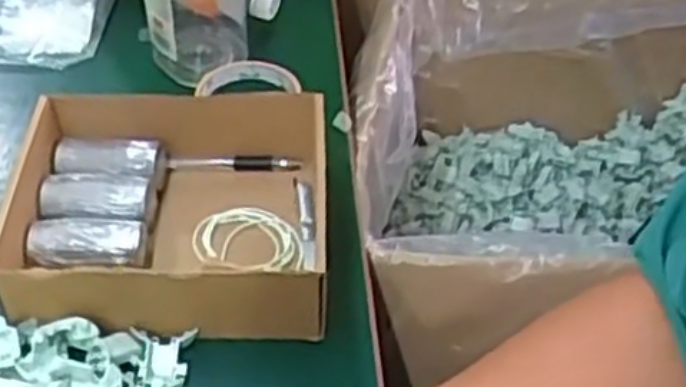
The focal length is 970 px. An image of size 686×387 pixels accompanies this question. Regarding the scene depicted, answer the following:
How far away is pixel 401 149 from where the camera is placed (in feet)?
2.95

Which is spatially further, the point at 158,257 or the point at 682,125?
the point at 682,125

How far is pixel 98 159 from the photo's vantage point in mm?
701

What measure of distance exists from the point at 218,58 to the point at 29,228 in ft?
0.80

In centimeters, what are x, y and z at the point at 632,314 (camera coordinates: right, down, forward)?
(13.8, 5.8, 47.4)

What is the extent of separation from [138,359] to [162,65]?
28.4 cm

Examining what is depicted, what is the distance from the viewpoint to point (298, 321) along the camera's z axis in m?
0.62

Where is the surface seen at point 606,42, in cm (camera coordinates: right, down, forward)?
(26.7, -15.4, 99.6)

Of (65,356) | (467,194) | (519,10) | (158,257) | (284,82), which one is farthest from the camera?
(467,194)

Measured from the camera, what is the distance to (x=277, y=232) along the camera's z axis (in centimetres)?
69.0

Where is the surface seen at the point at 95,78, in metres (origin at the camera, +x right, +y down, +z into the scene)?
(-0.214, -0.100, 0.824)

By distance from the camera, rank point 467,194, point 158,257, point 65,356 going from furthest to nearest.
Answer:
point 467,194
point 158,257
point 65,356

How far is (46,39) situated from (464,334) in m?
0.45

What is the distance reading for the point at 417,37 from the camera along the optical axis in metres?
0.97

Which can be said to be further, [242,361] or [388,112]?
[388,112]

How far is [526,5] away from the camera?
959 mm

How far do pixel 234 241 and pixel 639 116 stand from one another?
58.8cm

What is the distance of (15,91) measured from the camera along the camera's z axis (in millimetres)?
801

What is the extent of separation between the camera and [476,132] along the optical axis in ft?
3.62

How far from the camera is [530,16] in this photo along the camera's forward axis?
96.5cm

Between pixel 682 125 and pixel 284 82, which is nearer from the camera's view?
pixel 284 82

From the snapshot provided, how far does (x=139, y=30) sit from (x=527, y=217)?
1.570ft

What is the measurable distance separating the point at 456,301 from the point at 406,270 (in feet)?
0.14
